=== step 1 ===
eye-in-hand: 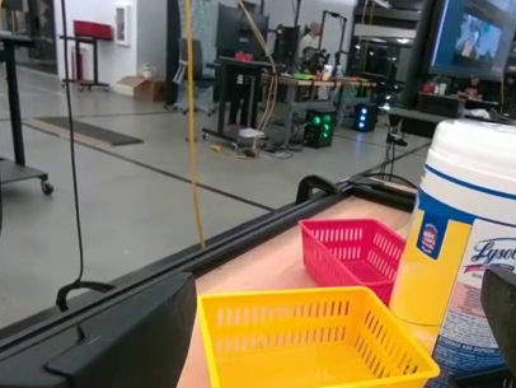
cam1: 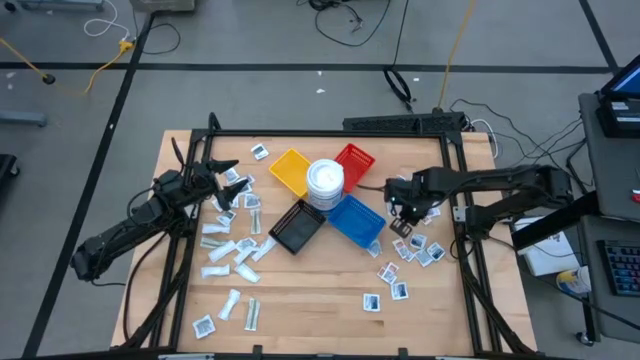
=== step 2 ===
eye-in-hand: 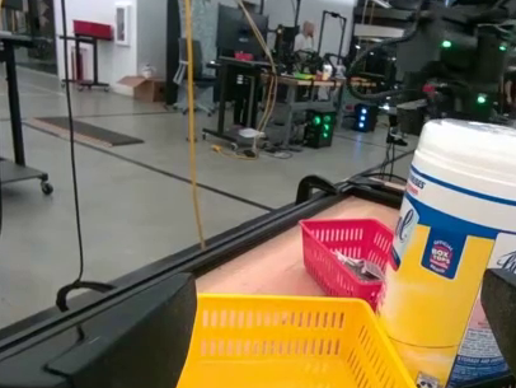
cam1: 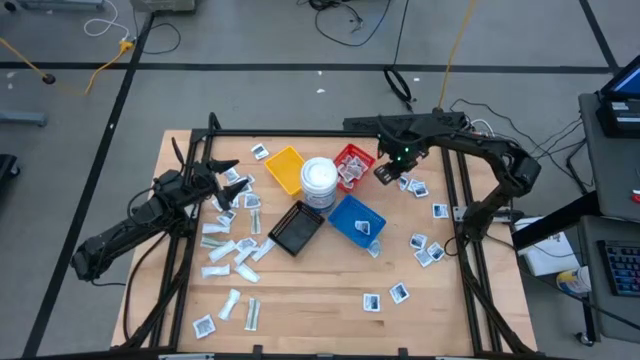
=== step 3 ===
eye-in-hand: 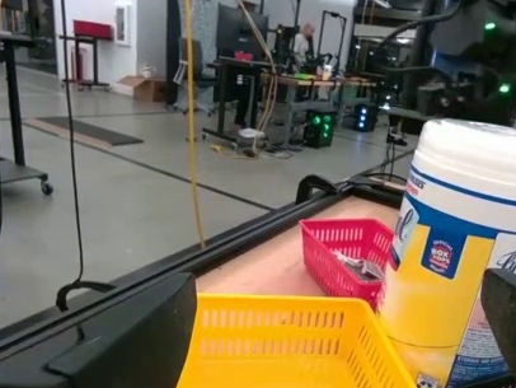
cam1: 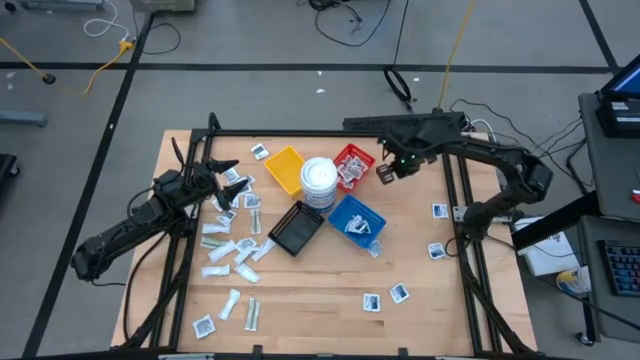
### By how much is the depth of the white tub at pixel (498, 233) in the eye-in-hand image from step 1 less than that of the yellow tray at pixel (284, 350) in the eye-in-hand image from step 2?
3.9 inches

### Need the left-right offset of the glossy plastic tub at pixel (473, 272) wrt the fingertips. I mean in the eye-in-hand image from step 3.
4.2 inches right

